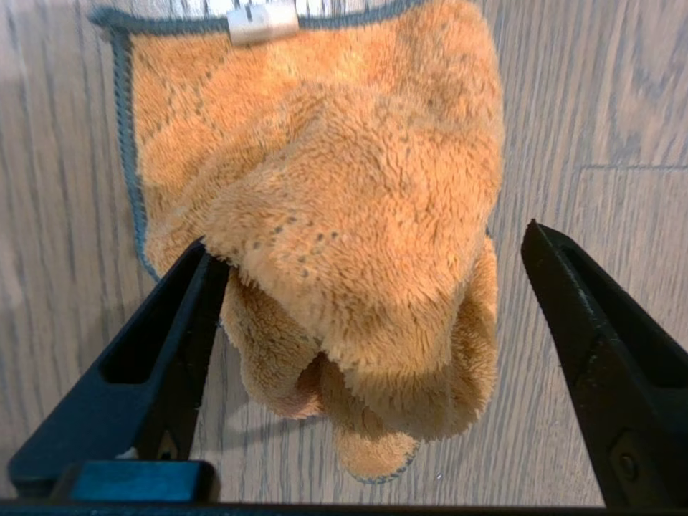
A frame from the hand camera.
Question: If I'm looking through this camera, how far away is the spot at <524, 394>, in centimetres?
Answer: 22.2 centimetres

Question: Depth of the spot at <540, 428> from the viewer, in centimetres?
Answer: 23.2 centimetres

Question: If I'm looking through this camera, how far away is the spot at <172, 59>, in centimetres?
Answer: 14.5 centimetres

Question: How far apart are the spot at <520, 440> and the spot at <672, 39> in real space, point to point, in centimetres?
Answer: 19.0 centimetres

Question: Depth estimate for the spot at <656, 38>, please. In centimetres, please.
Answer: 17.8 centimetres

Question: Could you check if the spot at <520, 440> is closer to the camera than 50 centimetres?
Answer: yep

